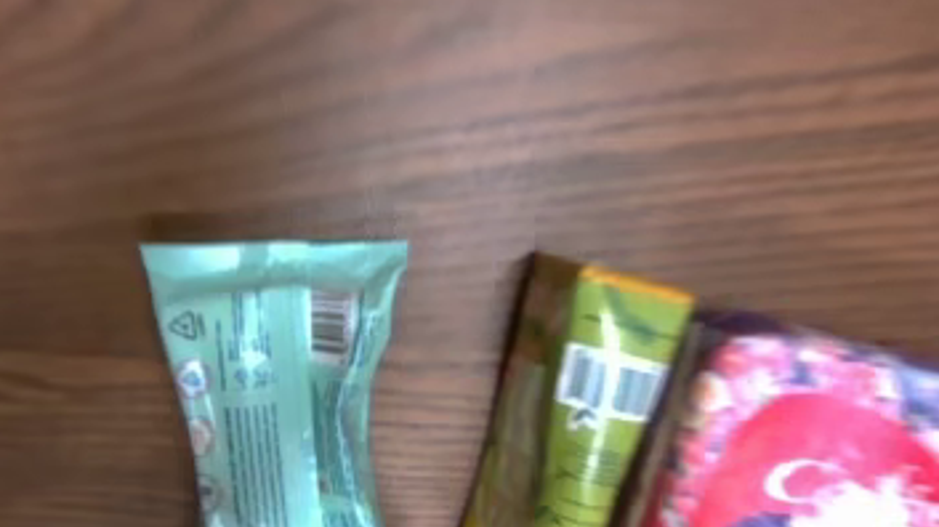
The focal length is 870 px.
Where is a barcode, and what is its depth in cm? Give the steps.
Location: (613, 381)
Edges: (563, 372), (658, 396)
Size in the image = √((658 - 563)² + (396 - 372)²) = 98 px
Real size ≈ 3.1 cm
Depth = focal length · real size / size in the image = 870 · 3.1 / 98 = 27.5 cm
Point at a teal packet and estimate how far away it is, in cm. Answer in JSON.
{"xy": [269, 307], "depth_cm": 28.6}
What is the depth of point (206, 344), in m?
0.287
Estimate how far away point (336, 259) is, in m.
0.293
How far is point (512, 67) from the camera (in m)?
0.309
